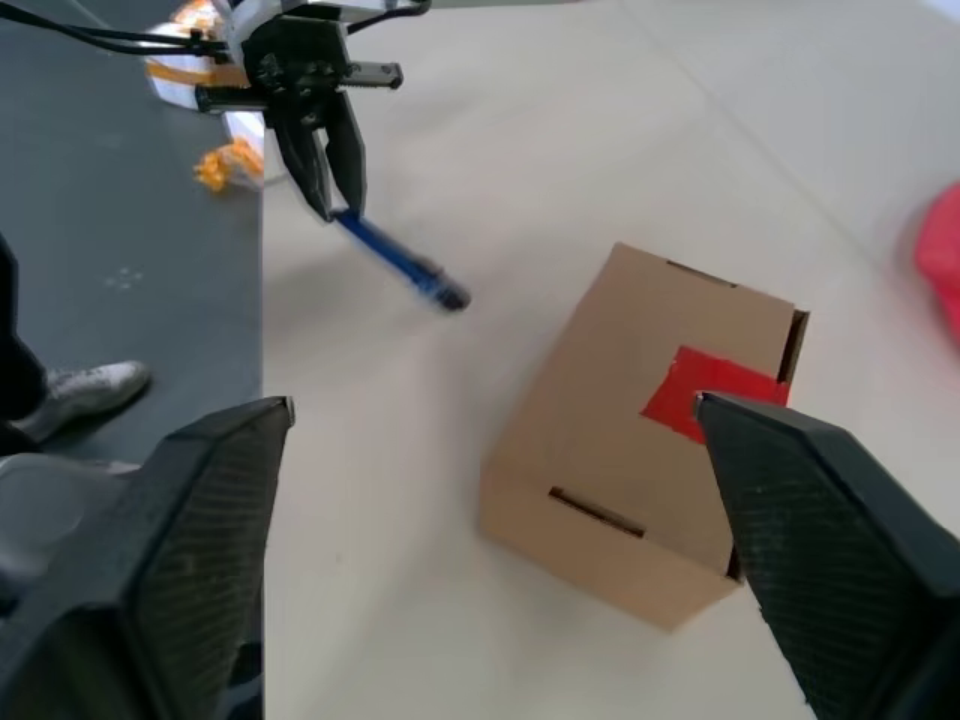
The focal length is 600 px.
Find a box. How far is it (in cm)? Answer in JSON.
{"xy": [644, 435], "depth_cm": 22.7}
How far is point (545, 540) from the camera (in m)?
0.23
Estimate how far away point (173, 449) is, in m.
0.07
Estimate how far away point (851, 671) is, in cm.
6.4
